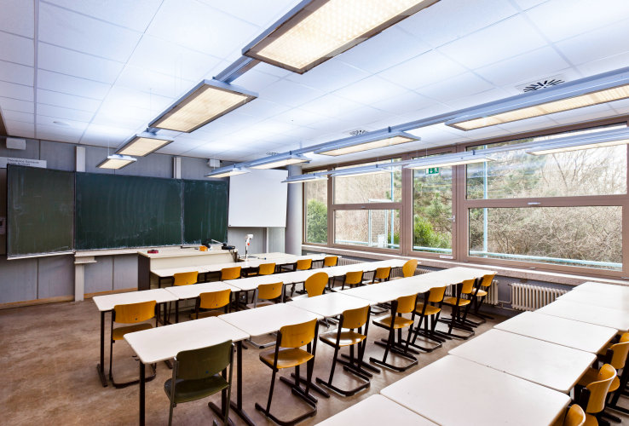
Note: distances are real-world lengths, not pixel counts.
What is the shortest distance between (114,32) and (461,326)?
548 centimetres

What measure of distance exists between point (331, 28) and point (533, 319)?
3.03 metres

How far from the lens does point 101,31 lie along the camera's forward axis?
259 centimetres

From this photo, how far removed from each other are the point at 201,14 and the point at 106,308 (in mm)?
2697

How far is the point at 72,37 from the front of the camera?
2668 mm

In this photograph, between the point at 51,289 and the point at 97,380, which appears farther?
the point at 51,289

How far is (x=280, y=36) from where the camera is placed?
168cm

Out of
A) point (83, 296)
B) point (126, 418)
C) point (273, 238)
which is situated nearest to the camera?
point (126, 418)

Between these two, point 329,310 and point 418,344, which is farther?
point 418,344

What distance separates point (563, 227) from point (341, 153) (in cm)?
376

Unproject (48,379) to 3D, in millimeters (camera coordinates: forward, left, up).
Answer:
(3336, 2705, -1692)

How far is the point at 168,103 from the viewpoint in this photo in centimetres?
427

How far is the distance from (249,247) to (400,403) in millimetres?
7689

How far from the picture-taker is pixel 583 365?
2.08 meters

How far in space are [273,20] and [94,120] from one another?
398 cm

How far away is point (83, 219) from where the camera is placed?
6465mm

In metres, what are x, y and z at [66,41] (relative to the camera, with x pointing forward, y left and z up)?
(2.73, 2.07, 1.43)

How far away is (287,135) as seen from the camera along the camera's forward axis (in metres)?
5.92

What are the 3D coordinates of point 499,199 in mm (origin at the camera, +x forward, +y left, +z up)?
(5859, -3307, 236)

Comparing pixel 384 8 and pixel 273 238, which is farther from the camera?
pixel 273 238

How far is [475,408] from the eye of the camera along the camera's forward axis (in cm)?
161

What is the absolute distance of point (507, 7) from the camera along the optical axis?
7.39 ft

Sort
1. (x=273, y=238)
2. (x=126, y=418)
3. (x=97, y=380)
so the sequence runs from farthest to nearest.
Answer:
(x=273, y=238), (x=97, y=380), (x=126, y=418)
